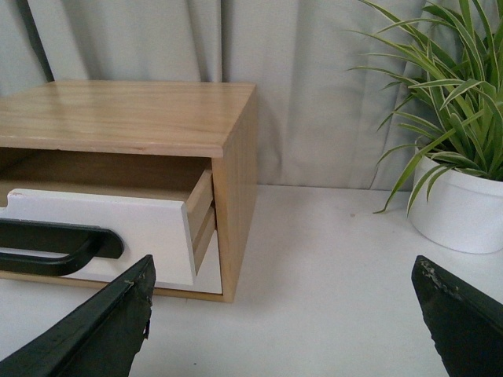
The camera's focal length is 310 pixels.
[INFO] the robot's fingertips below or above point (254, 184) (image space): below
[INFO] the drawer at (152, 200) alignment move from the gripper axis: 8 centimeters left, 5 centimeters down
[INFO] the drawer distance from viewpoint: 23 centimeters
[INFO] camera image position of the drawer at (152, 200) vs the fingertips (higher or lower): higher
